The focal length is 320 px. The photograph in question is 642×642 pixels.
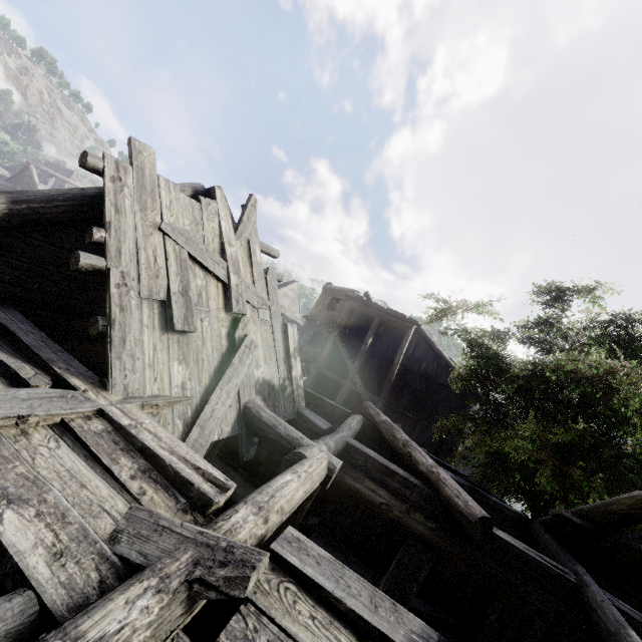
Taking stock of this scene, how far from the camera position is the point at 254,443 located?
5.32 metres

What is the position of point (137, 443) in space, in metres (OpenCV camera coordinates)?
(-1.72, 1.15, 3.01)

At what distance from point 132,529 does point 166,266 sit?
3.42 m

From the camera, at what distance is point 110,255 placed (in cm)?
400

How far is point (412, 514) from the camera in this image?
19.0ft

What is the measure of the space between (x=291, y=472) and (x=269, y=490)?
0.60m

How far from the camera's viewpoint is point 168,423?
4094 millimetres

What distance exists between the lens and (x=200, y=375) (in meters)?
4.72

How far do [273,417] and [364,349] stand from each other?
1629cm

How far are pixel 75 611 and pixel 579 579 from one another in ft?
23.8

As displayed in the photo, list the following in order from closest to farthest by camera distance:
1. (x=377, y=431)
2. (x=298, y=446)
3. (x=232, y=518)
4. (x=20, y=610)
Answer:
(x=20, y=610), (x=232, y=518), (x=298, y=446), (x=377, y=431)

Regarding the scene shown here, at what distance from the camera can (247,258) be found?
6469mm

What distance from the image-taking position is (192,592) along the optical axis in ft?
5.96

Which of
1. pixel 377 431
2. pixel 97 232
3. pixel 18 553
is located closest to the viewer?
pixel 18 553

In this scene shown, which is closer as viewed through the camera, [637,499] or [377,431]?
[637,499]

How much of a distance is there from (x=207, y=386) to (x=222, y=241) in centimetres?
266

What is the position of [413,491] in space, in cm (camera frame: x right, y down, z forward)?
(170, 312, 589)

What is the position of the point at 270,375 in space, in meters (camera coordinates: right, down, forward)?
(-0.97, 1.05, 6.16)

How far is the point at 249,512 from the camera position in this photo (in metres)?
2.65

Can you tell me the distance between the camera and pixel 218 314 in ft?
17.6

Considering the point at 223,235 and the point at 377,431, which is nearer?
the point at 223,235

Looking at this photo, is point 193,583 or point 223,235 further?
point 223,235

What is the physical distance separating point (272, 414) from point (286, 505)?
2.15 metres
